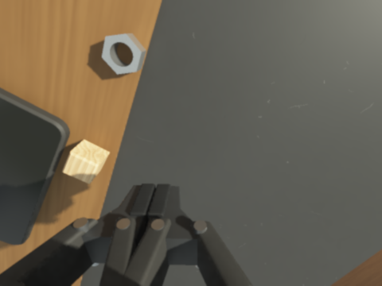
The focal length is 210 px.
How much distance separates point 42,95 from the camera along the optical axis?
0.145 meters

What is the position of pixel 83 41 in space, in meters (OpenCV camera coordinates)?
(-0.061, -0.058, 0.127)

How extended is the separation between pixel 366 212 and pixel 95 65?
0.242 meters

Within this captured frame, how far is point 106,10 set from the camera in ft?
0.389

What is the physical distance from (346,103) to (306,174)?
6.0 cm

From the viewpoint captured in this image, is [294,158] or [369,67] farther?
[294,158]

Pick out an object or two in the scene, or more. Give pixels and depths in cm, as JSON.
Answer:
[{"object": "cube", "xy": [85, 161], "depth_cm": 14.4}, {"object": "nut", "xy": [113, 55], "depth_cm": 12.4}, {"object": "phone", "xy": [2, 158], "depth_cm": 16.2}]

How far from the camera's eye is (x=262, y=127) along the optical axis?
0.476ft

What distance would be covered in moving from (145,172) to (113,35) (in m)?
0.097

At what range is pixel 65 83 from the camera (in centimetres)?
14.0

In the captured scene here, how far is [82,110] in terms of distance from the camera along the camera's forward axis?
148 millimetres

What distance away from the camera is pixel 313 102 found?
5.27 inches

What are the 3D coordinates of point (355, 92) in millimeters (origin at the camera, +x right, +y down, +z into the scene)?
(106, -33, 128)

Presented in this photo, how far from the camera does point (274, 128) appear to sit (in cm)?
14.5

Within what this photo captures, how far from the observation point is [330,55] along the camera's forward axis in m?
0.120
